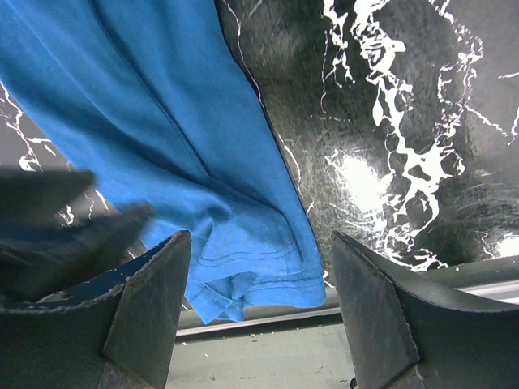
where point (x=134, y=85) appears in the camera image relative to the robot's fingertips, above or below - Above.
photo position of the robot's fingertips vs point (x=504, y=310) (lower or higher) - Higher.
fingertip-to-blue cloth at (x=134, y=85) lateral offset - Left by 3.5 inches.
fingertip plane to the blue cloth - 4.9 inches.
